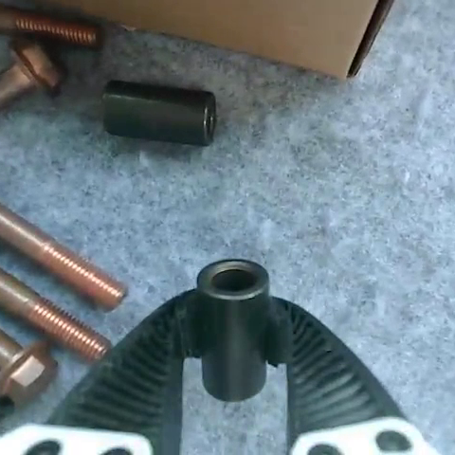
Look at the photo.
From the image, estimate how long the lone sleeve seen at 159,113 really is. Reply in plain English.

Somewhere around 3.5 centimeters.

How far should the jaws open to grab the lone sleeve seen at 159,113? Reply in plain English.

1.7 centimeters

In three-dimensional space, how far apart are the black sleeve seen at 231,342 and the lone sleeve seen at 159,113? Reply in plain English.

Close to 7.7 centimeters.

